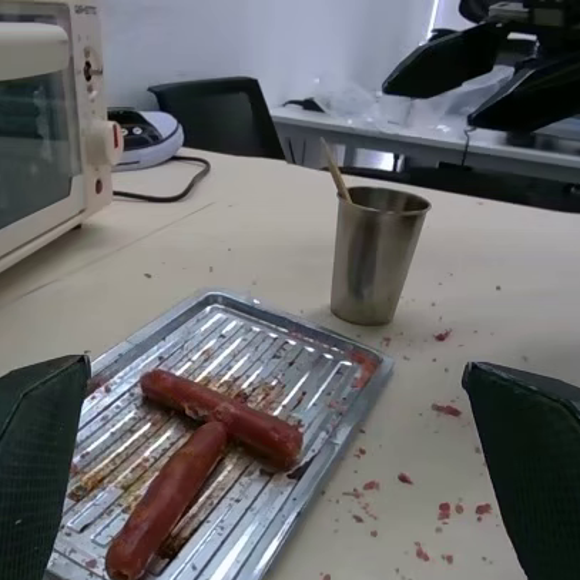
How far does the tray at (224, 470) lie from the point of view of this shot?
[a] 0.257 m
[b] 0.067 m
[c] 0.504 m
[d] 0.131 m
[a] 0.257 m
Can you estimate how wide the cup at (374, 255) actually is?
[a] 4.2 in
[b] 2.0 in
[b] 2.0 in
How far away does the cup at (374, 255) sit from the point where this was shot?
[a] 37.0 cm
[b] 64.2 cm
[a] 37.0 cm
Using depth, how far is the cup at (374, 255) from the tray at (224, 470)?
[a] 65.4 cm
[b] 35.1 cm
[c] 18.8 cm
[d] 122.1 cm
[c] 18.8 cm
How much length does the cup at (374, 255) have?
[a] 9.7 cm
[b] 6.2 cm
[a] 9.7 cm
